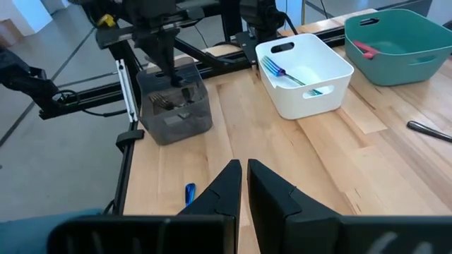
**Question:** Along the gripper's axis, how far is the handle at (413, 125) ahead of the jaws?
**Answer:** 26.6 centimetres

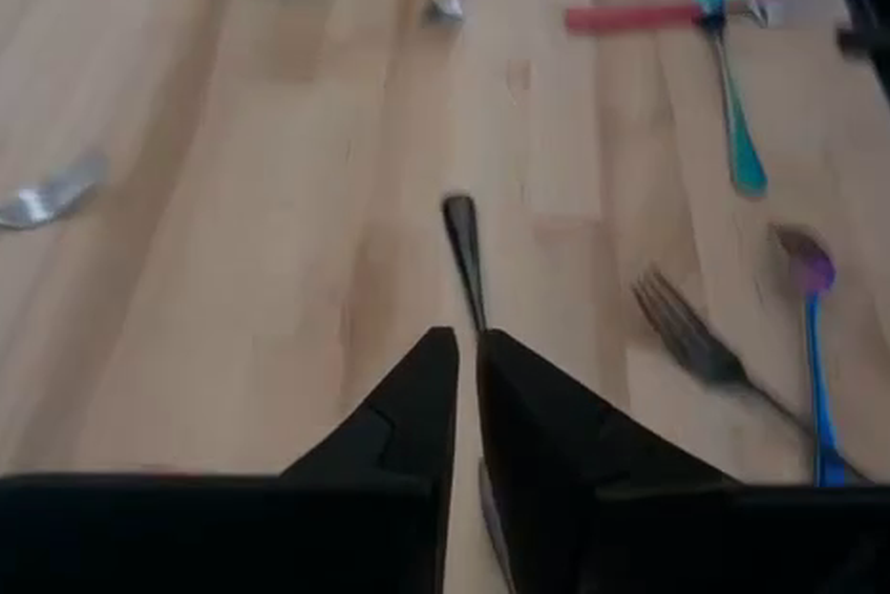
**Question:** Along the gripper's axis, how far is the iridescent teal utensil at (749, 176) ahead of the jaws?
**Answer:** 26.9 centimetres

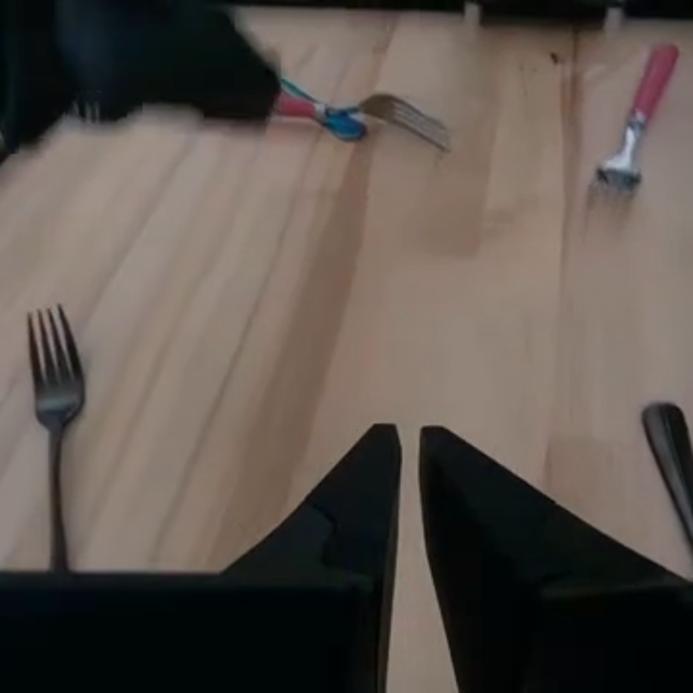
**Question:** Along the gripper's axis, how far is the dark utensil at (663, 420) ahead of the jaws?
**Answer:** 16.3 centimetres

